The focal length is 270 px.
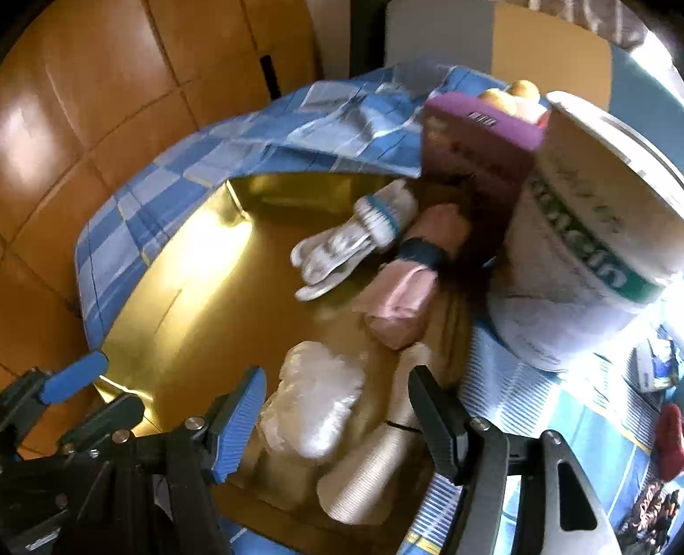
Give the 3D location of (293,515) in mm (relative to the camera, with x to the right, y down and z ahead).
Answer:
(-31, 153, 123)

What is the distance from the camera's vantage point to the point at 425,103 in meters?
0.183

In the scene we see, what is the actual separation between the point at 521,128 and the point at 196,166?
0.560 meters

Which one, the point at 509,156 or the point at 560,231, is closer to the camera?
the point at 560,231

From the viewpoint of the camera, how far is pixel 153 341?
0.226 m

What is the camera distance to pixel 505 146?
151mm

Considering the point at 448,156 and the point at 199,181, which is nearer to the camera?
the point at 448,156

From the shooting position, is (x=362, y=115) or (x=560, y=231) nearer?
(x=560, y=231)

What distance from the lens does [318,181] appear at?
0.264 meters

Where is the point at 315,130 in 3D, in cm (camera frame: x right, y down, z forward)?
(-4.8, -27.4, 44.9)

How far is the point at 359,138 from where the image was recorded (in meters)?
0.394

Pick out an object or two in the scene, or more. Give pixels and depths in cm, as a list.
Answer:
- pink rolled cloth (400, 297): 16.3 cm
- beige ribbed roll (378, 469): 10.6 cm

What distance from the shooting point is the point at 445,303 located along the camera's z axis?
0.569ft

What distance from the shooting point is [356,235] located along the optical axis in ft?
0.675

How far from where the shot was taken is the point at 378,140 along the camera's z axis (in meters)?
0.377

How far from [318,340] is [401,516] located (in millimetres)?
136

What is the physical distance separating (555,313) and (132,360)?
0.350 metres

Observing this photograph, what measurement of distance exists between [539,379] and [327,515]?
0.179 meters
